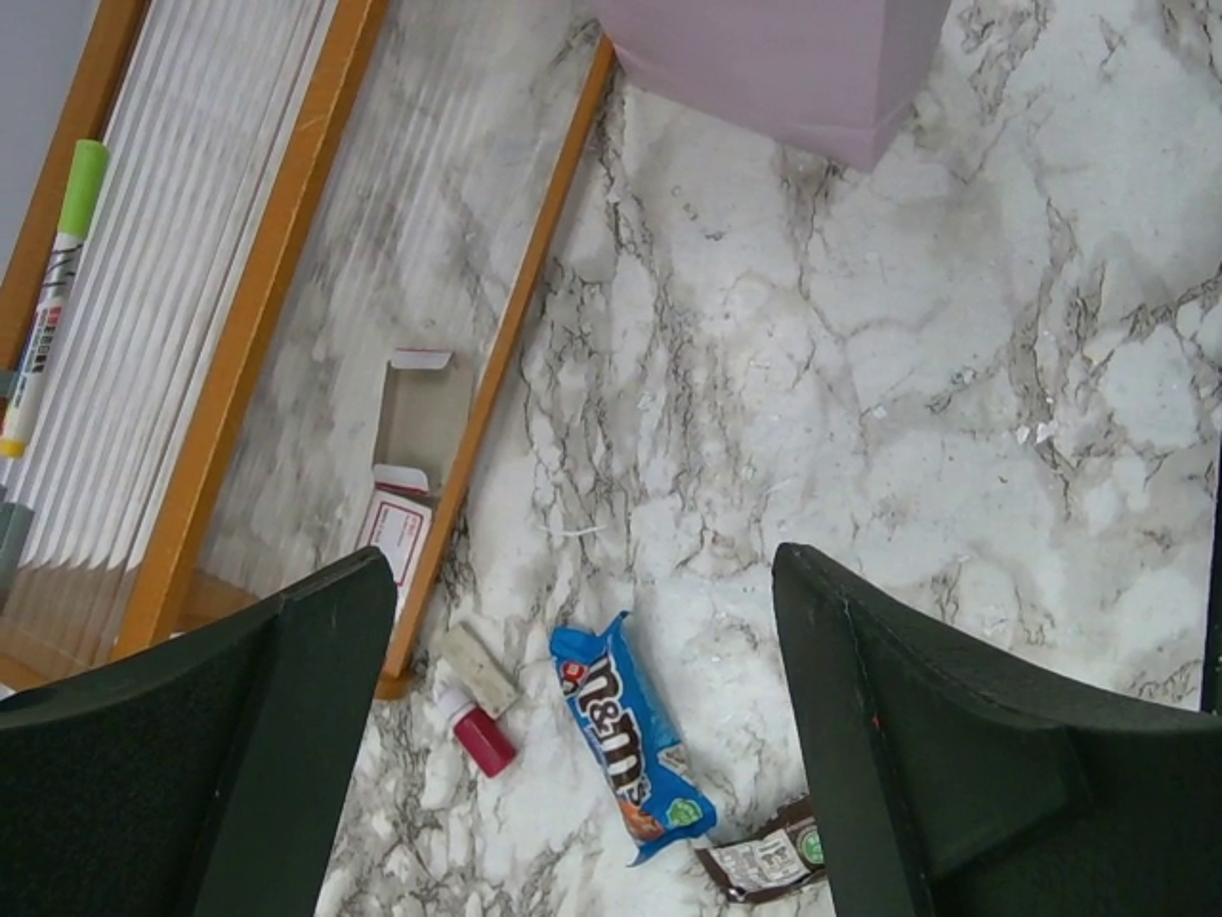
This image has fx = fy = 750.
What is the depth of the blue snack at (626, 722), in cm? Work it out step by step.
Physical size ≈ 11.2 cm
Opposite edges: (588, 630), (677, 841)
Size in the image = √((677 − 588)² + (841 − 630)²) = 229 px
Distance from the camera = focal length × physical size / size in the image = 750 × 11.2 / 229 = 36.7 cm
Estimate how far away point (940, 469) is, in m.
0.371
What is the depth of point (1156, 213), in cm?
35.6
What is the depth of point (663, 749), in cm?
37.8
